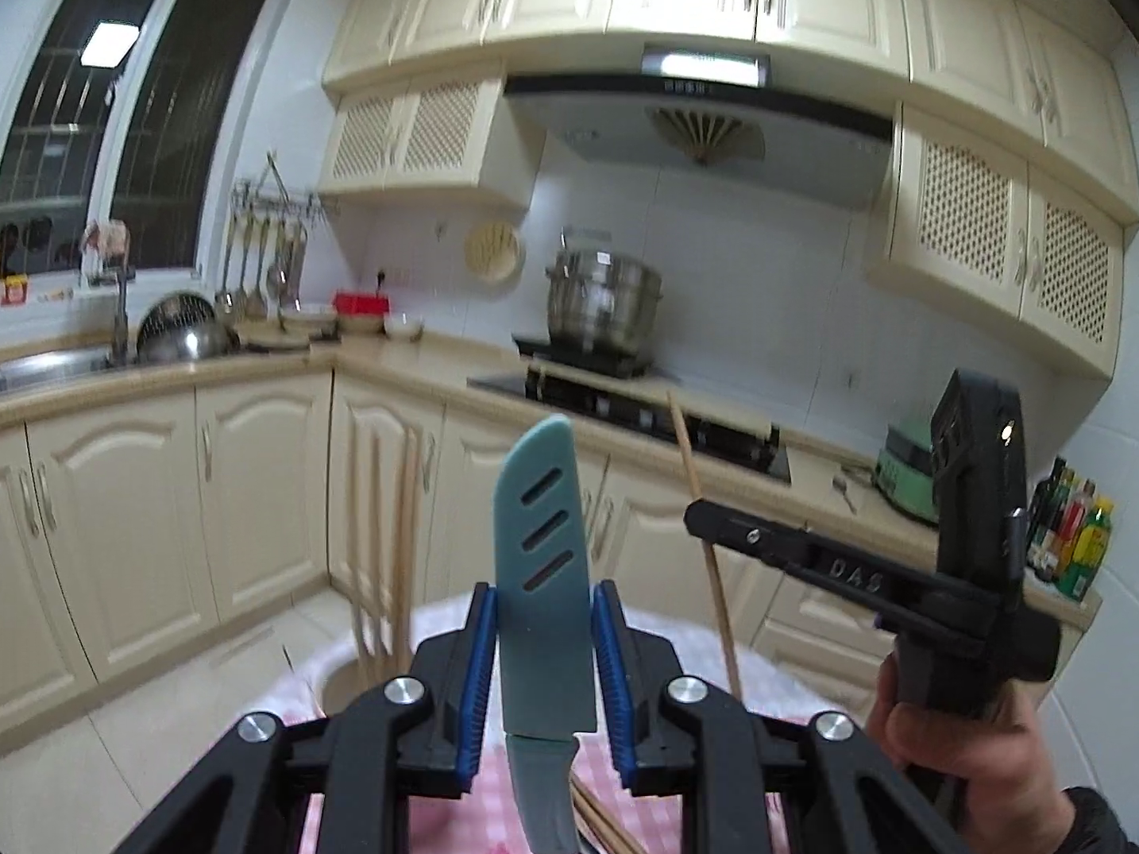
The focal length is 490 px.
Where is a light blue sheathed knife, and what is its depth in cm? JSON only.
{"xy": [538, 536], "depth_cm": 12.1}
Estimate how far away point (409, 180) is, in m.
1.30
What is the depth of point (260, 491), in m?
1.15
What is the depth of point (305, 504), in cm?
132.0
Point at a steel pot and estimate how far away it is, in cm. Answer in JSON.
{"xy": [605, 295], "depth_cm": 109.2}
